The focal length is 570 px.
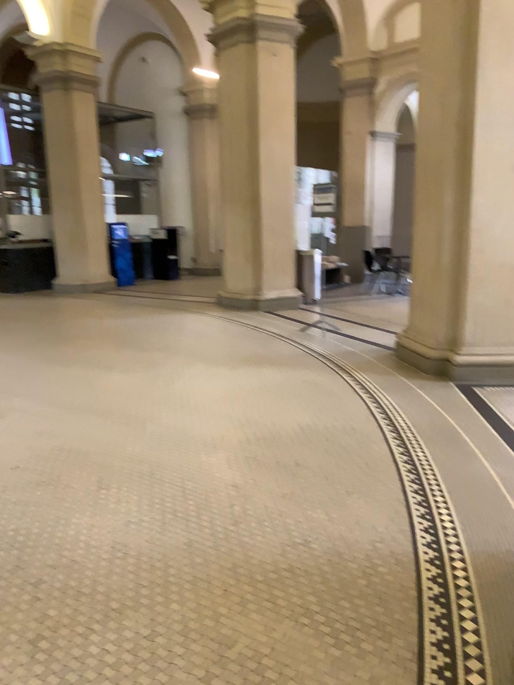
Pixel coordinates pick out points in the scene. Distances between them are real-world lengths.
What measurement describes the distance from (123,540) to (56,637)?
1.95 feet

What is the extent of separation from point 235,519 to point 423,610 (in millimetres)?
965

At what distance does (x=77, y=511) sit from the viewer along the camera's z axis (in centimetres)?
280

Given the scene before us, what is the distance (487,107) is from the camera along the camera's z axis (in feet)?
14.9

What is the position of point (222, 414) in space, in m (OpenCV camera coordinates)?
(-0.26, 0.54, 4.12)

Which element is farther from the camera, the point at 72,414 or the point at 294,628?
the point at 72,414

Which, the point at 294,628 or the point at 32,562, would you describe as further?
the point at 32,562

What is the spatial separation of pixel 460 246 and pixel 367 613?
3504 mm

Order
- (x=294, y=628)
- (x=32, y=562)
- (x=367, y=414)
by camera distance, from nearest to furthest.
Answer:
(x=294, y=628) < (x=32, y=562) < (x=367, y=414)

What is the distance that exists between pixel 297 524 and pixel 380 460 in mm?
871

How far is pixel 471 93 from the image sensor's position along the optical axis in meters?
4.54

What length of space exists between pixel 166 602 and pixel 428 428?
226 centimetres

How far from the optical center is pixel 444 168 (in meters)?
4.88

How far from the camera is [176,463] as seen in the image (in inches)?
131

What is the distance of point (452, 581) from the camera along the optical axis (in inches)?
87.0

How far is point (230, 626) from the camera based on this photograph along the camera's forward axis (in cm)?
200

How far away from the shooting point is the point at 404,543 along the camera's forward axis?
2.47m

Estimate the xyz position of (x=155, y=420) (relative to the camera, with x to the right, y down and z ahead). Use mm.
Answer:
(-725, 562, 4031)

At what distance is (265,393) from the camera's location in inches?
180

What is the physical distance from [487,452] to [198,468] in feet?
5.61

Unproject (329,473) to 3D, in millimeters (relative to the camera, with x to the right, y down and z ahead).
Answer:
(395, 738, 3164)

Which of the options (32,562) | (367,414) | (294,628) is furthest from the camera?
(367,414)
